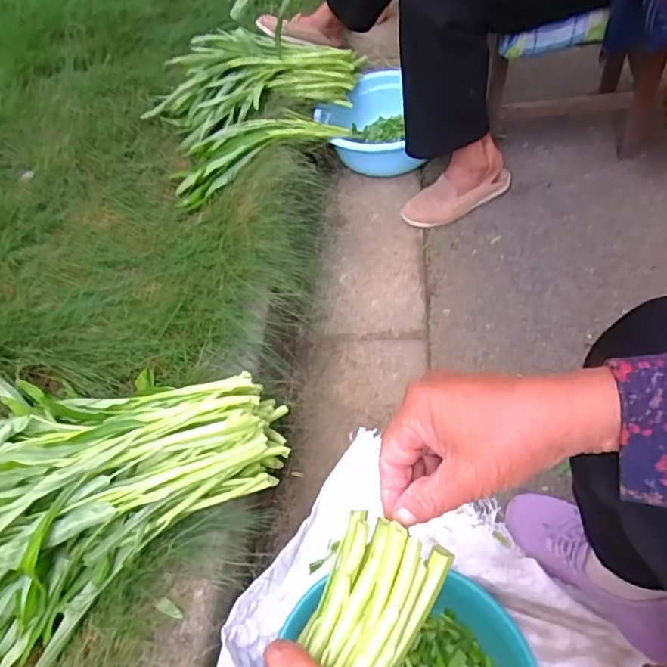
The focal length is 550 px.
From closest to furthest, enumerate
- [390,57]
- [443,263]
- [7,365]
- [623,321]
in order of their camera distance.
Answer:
[623,321]
[7,365]
[443,263]
[390,57]

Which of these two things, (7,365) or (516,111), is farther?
(516,111)

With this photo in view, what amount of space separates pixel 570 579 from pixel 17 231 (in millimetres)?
1182

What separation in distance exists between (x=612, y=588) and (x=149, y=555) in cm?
51.6

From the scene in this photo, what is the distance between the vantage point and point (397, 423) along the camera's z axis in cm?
30.4

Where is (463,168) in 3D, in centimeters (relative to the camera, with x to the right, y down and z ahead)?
(25.6, -32.4, 108.2)

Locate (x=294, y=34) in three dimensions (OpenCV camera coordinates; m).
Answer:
(-0.104, -0.796, 1.471)

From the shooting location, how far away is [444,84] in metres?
0.960

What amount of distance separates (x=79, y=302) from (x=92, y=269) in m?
0.092

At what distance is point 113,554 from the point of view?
2.081 ft

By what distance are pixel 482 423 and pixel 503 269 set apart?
78.3 cm

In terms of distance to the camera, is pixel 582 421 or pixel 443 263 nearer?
pixel 582 421

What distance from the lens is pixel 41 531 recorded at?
0.600 m

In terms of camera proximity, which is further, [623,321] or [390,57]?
[390,57]

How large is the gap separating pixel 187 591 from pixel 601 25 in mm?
1069

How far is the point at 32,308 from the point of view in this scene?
101.1 cm

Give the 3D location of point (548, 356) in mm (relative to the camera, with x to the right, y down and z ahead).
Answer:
(353, 38, 907)

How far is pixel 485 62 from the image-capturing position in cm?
91.4

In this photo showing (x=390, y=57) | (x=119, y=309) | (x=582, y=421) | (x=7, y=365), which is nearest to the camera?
(x=582, y=421)

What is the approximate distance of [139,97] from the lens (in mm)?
1414

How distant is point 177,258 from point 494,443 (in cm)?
83.8

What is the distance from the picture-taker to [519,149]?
49.04 inches

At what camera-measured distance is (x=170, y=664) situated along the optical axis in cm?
59.1
